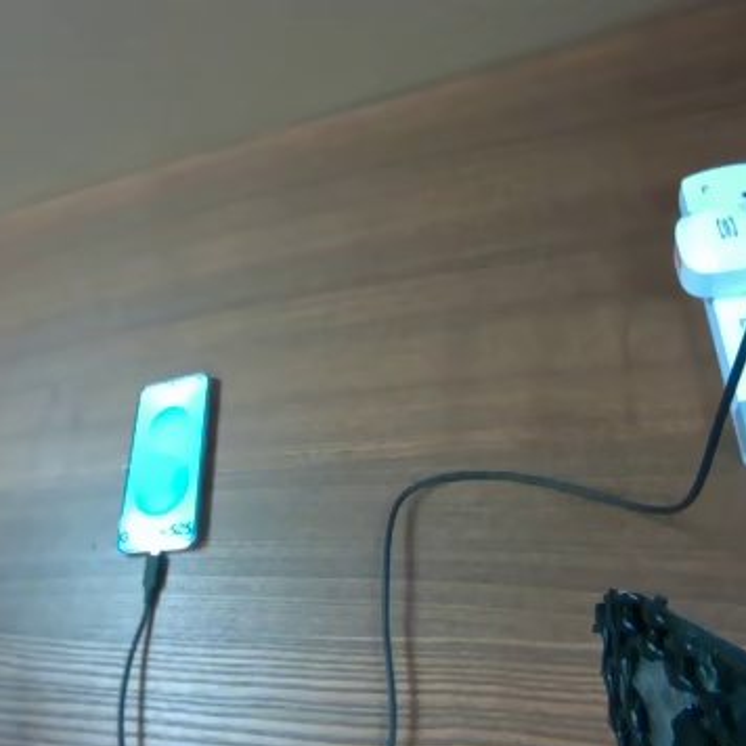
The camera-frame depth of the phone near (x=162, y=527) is 49.7 cm.
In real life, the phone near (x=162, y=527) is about 14.5 cm long.
